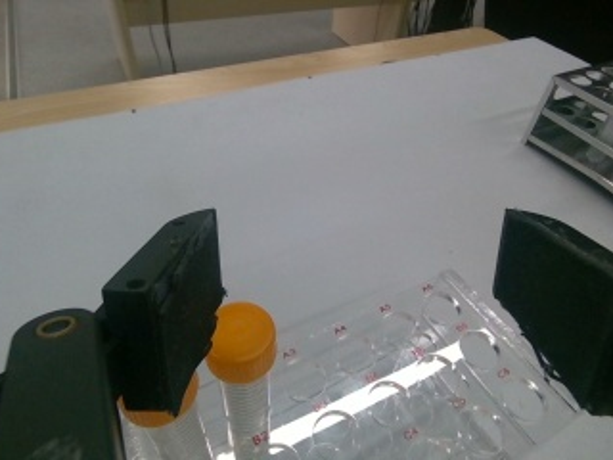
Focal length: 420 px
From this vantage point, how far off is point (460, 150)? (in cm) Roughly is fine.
approx. 40 cm
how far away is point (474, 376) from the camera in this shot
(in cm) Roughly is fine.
approx. 17 cm
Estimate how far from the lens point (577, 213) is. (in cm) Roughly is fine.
approx. 35 cm
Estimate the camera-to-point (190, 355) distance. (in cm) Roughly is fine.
approx. 8 cm
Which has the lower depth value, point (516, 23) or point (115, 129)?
point (115, 129)
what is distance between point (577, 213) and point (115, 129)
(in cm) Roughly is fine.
approx. 42 cm
